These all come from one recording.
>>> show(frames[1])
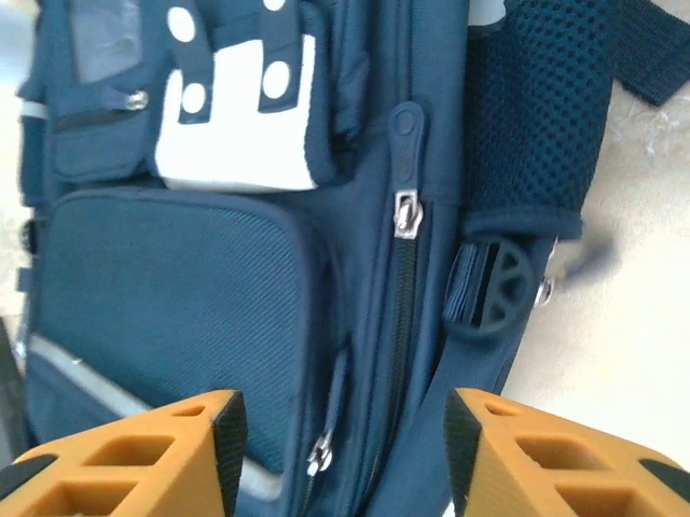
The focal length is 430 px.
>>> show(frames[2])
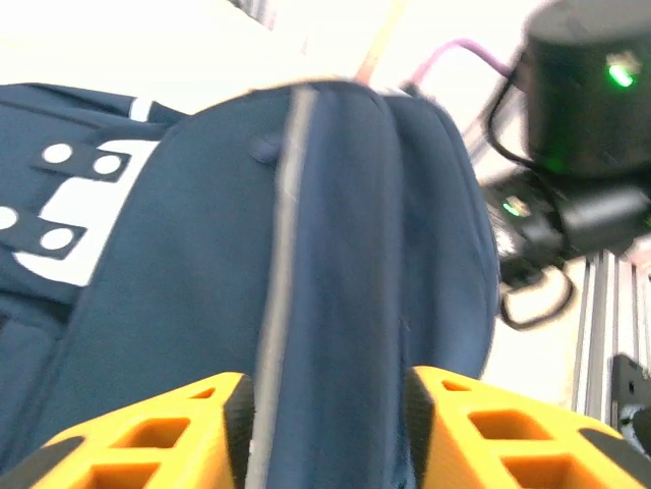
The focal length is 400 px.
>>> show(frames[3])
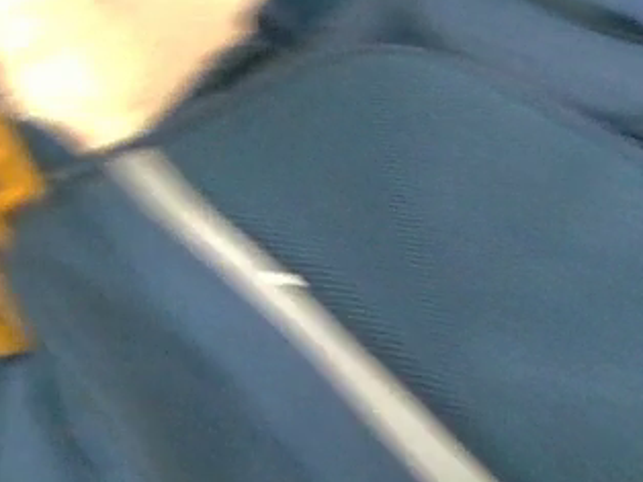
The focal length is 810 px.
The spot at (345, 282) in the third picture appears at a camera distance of 194 mm.
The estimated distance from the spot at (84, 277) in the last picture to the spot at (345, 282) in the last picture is 62 mm.
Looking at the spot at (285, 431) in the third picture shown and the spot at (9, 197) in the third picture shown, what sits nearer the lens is the spot at (285, 431) in the third picture shown.
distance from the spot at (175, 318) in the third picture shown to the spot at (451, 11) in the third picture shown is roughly 144 mm
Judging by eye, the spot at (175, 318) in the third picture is 190 mm from the camera.
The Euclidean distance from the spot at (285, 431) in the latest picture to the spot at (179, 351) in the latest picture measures 32 mm.
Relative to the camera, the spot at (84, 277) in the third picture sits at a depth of 197 mm.
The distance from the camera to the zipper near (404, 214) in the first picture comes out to 144 mm.
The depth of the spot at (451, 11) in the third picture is 268 mm.
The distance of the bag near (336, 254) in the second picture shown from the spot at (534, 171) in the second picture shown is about 107 mm.
